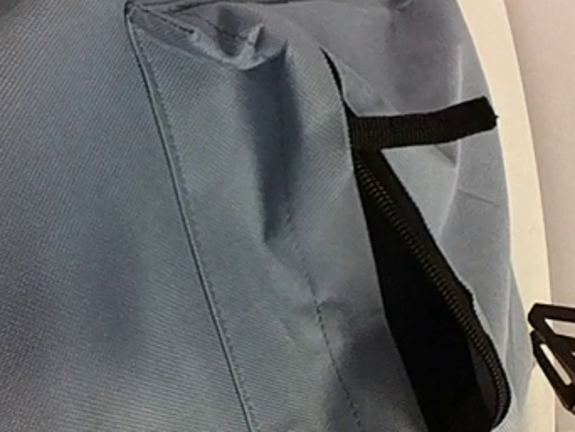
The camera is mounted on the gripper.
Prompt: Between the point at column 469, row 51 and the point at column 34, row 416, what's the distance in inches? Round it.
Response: approx. 9 inches

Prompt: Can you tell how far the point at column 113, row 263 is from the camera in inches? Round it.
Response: approx. 6 inches

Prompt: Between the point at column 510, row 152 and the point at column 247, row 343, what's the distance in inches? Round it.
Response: approx. 21 inches

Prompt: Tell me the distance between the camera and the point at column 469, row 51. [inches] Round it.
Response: approx. 10 inches

